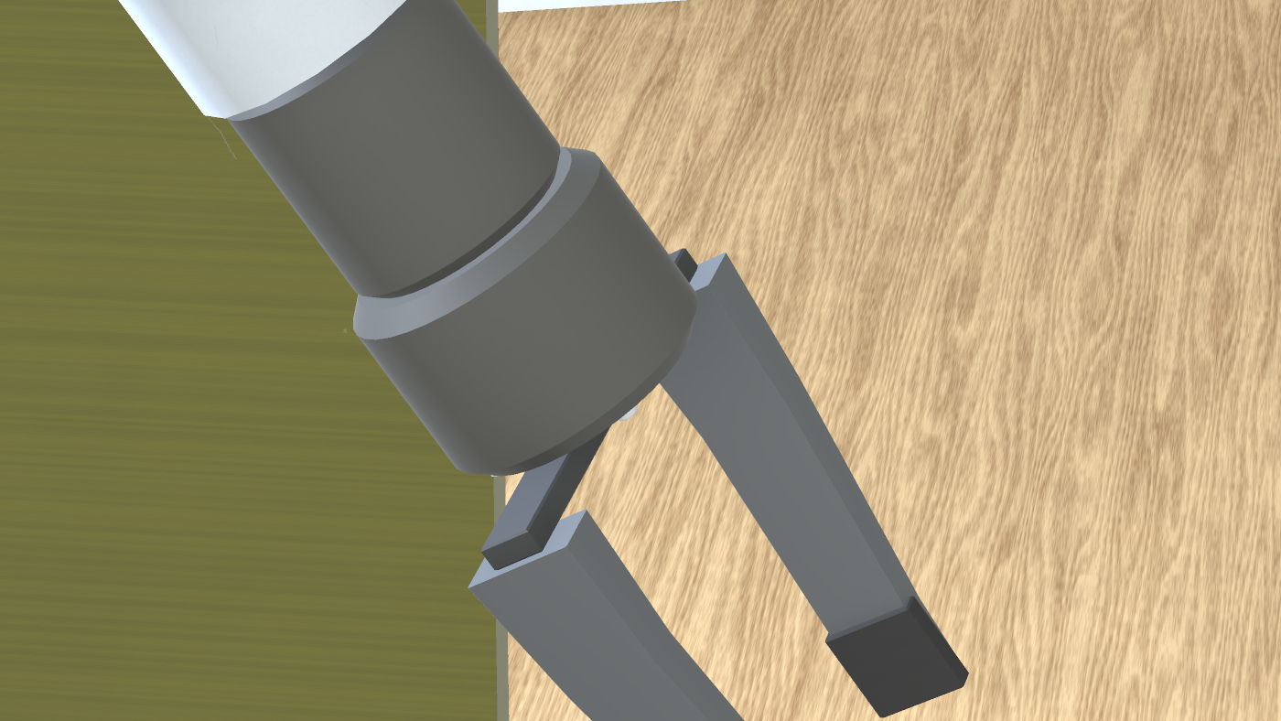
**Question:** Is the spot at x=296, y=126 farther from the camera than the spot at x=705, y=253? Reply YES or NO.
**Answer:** NO.

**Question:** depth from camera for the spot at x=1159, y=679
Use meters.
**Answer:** About 3.32 m.

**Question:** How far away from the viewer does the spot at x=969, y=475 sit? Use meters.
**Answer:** About 3.61 m.

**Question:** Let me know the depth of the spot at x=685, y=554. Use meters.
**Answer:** About 3.49 m.

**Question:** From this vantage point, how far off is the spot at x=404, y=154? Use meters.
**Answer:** About 1.11 m.

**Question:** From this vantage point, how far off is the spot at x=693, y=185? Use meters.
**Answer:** About 4.13 m.

